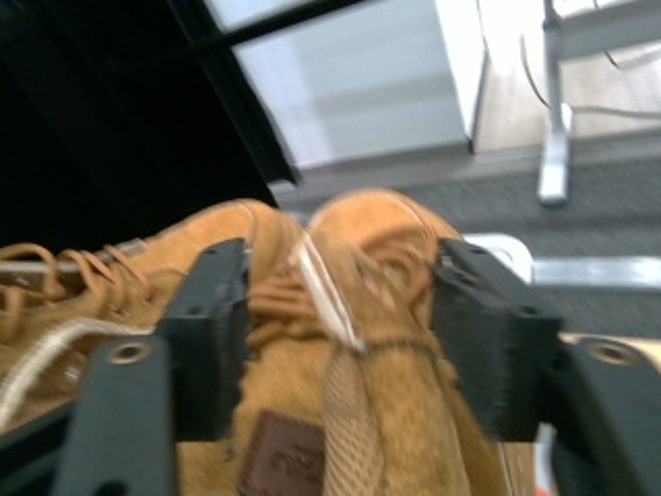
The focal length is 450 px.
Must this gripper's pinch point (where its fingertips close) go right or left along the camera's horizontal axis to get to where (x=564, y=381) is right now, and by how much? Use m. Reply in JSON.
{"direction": "right", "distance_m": 0.033}

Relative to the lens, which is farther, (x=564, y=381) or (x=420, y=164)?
(x=420, y=164)

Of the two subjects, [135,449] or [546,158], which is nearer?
[135,449]

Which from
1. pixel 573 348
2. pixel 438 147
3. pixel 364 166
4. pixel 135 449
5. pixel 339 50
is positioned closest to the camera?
pixel 135 449

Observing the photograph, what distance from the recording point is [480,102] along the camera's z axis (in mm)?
1828

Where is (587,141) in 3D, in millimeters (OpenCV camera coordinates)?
(831, -345, 1500)

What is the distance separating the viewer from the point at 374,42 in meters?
1.459

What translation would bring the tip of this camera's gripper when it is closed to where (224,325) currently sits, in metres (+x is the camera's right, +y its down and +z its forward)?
(-0.020, 0.007, -0.037)

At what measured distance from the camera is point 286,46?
155.2cm

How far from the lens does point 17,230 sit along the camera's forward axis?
1.088 m

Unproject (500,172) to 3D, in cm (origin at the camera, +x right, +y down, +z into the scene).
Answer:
(57.0, -25.3, 154.3)

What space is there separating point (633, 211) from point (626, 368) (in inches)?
55.51

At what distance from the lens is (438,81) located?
150.0 centimetres

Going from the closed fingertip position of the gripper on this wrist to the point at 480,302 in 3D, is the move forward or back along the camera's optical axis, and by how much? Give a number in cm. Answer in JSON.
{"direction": "back", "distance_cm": 3.2}

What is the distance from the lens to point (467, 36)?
169.1 centimetres

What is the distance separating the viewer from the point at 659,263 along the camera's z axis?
3.653 feet

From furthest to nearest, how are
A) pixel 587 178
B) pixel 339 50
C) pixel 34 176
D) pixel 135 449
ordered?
pixel 339 50 → pixel 587 178 → pixel 34 176 → pixel 135 449

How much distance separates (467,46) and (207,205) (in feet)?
3.656

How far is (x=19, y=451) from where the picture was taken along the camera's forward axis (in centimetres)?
5.9

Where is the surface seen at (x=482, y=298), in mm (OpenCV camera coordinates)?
(27, 9, 82)

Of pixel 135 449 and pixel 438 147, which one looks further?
pixel 438 147

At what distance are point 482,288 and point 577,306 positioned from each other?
1.187m

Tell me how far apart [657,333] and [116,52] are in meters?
1.473

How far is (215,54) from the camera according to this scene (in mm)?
1066

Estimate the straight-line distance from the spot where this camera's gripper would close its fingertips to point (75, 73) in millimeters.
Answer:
1319

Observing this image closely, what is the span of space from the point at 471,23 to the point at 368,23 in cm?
59.4

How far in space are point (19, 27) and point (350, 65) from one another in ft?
3.167
